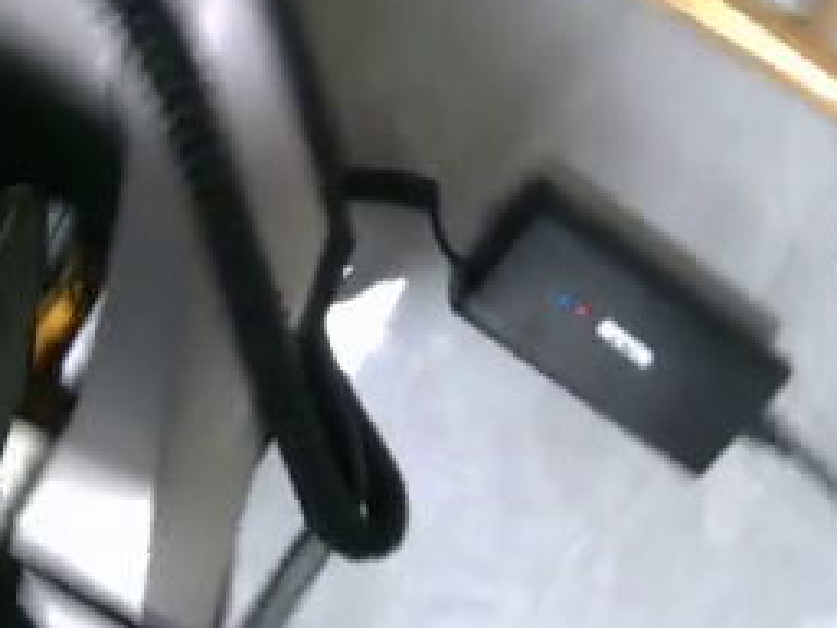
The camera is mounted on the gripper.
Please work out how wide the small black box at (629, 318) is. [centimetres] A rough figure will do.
11cm.
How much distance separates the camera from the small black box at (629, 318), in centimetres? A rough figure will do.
70cm.
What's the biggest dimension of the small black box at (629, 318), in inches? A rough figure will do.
9in.
